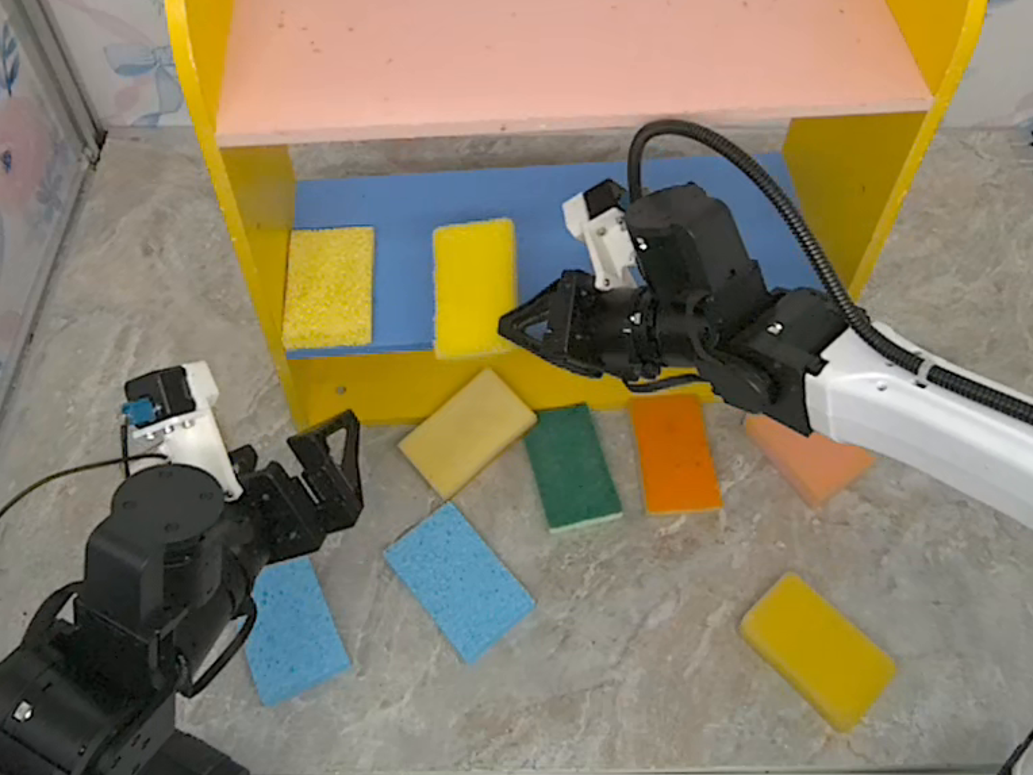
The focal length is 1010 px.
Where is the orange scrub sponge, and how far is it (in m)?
(676, 442), 0.962 m
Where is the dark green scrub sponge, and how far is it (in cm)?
(564, 452), 94.6 cm
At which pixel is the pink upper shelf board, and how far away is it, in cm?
(810, 48), 88.6 cm
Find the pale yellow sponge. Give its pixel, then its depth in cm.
(483, 419), 96.1 cm
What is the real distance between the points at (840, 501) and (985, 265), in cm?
35.4
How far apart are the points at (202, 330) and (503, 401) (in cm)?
33.4
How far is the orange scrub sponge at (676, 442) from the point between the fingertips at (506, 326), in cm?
25.1
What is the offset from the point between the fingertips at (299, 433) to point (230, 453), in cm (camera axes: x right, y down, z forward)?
-4.8, 1.3, -0.8
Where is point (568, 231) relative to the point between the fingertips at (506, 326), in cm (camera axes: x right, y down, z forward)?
4.9, -7.6, -2.8
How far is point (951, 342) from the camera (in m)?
1.05
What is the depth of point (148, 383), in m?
0.61
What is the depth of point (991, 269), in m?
1.11
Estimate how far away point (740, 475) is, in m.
0.95
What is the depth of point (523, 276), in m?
0.83
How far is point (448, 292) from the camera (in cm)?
83.7
